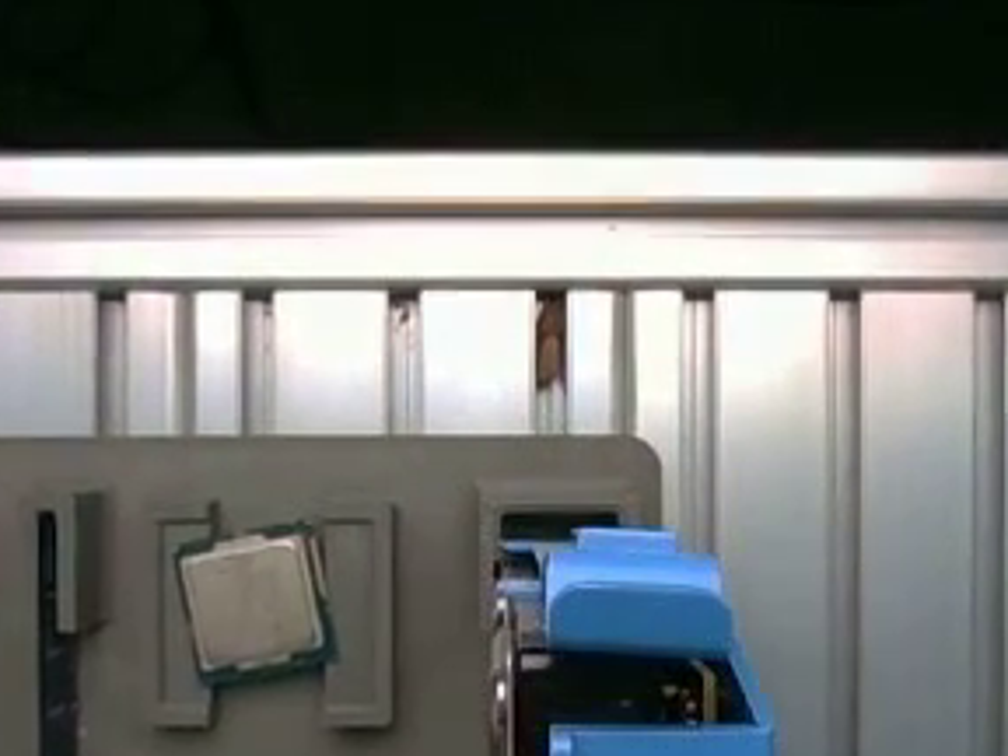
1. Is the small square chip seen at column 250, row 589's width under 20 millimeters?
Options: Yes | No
No
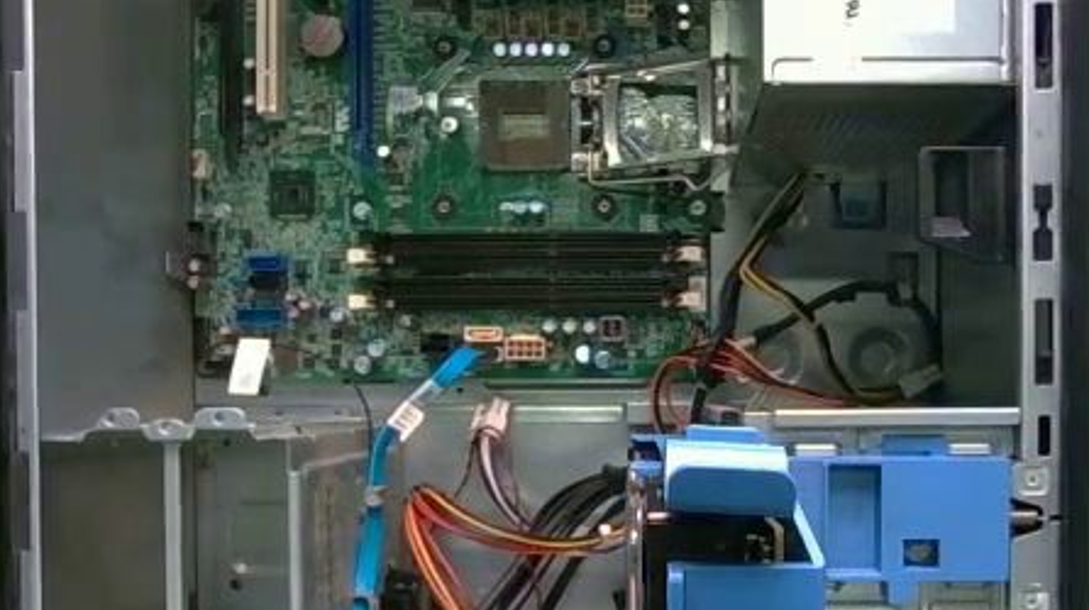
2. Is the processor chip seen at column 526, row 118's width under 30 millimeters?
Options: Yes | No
No
